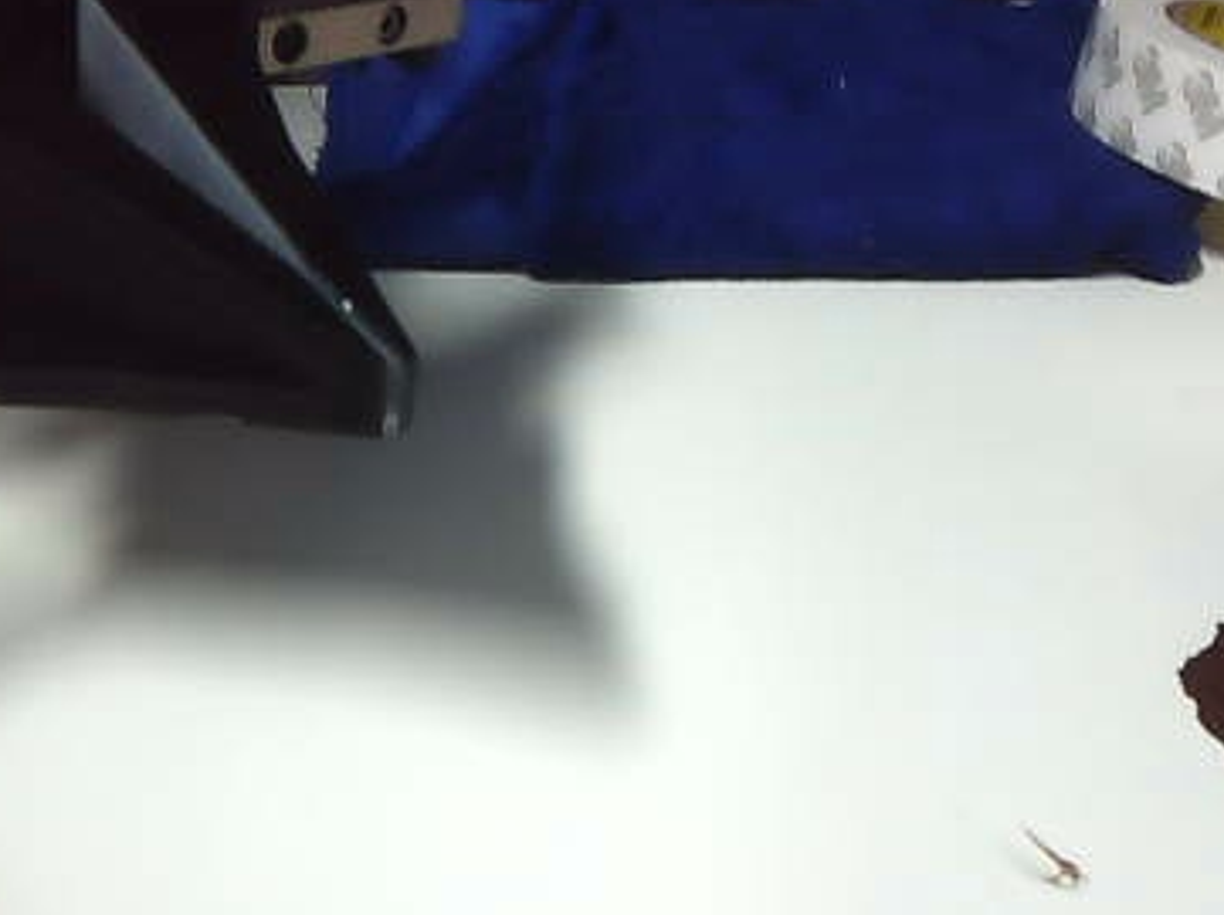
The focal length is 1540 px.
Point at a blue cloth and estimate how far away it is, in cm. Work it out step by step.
Pixel: (615, 123)
Edge pixels: (330, 122), (1080, 126)
Apparent span = √((1080 - 330)² + (126 - 122)²) = 750 px
True span ≈ 17.6 cm
Depth = focal length · true span / apparent span = 1540 · 17.6 / 750 = 36.1 cm
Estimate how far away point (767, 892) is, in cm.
19.1
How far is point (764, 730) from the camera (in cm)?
21.5
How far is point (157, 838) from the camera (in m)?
0.20
